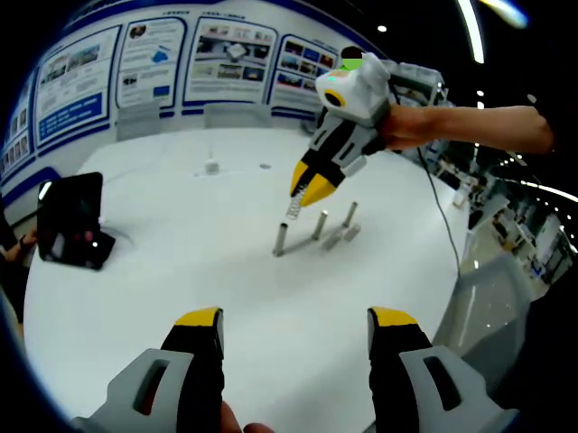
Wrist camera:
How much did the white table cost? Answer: Can't tell from the photo.
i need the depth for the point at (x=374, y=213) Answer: about 0.477 meters
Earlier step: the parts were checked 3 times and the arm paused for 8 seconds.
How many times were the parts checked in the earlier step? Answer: 3 times
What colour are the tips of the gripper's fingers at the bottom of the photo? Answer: Yellow
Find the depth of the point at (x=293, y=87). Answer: about 2.011 meters
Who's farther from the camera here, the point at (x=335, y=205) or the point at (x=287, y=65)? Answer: the point at (x=287, y=65)
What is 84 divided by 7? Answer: It is 12.
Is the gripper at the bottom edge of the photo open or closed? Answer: It is open.
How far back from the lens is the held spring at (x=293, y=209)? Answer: about 0.252 meters
